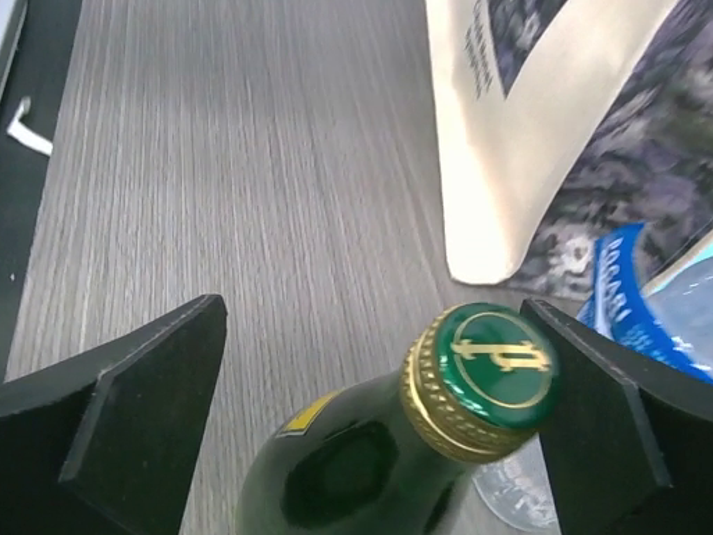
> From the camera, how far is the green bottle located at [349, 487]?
Estimated at 132mm.
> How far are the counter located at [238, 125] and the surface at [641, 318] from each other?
Just about 292mm.
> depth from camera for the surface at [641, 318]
It's about 166mm away.
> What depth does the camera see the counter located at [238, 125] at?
Its depth is about 375mm.
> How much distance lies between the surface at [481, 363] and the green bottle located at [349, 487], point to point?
~54mm
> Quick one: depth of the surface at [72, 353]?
The surface at [72, 353] sits about 262mm away.
